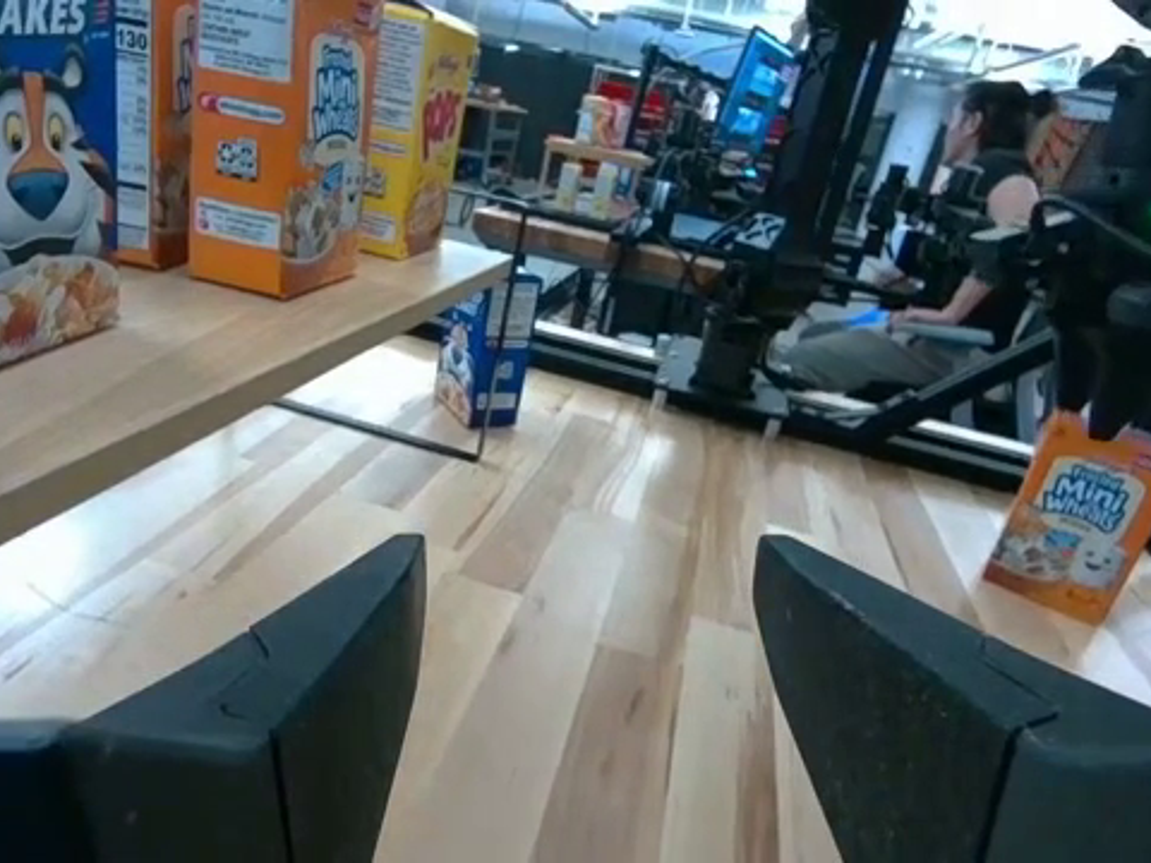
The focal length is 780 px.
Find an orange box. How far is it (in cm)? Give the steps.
Pixel: (1097, 490)
Endpoints: (1048, 604), (1122, 432)
Apparent span = √((1122 - 1048)² + (604 - 432)²) = 187 px
Physical span ≈ 12.3 cm
Depth = focal length × physical span / apparent span = 780 × 12.3 / 187 = 51.3 cm
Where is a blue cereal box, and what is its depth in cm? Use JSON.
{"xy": [468, 344], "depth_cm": 59.3}
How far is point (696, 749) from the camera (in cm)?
33.4
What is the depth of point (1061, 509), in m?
0.496
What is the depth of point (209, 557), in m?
0.395
